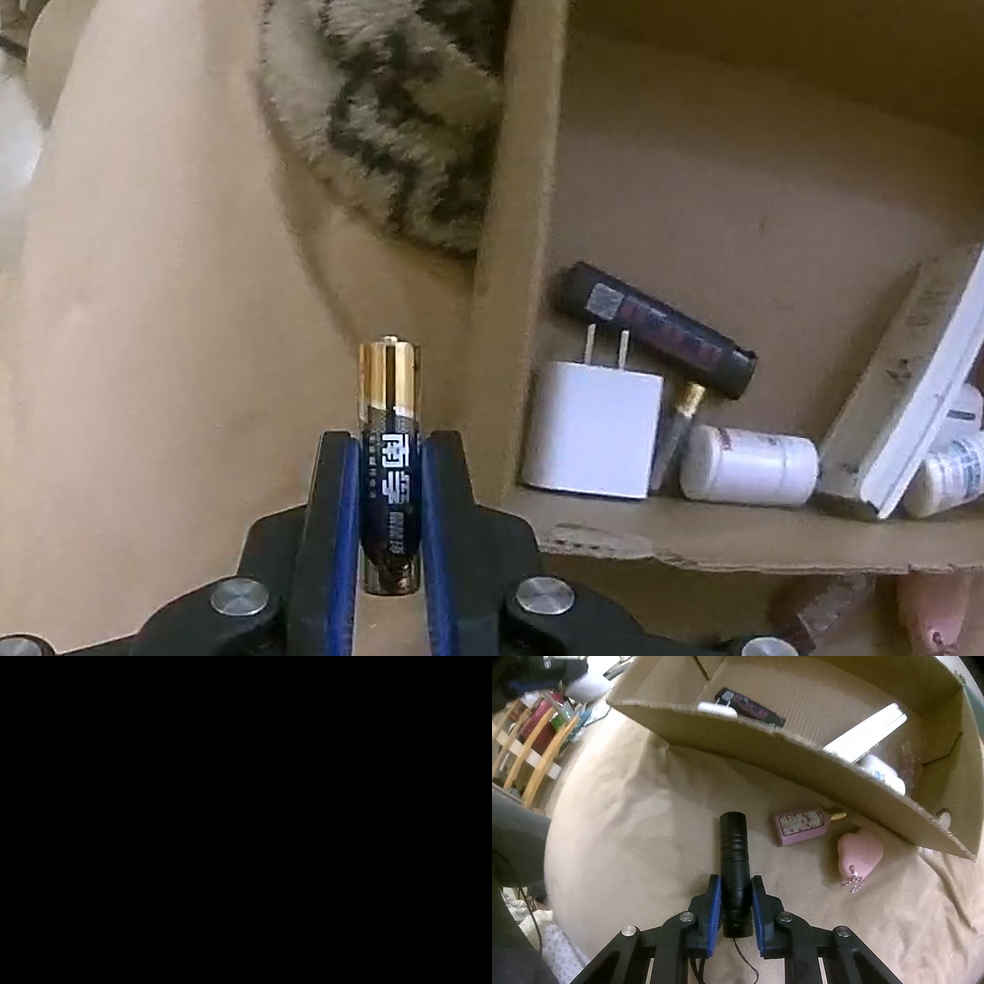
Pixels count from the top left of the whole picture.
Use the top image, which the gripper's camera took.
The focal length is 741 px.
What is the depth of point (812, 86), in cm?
27.9
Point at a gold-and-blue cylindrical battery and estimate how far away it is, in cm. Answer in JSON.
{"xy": [391, 463], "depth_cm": 11.4}
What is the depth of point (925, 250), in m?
0.268
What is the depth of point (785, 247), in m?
0.268
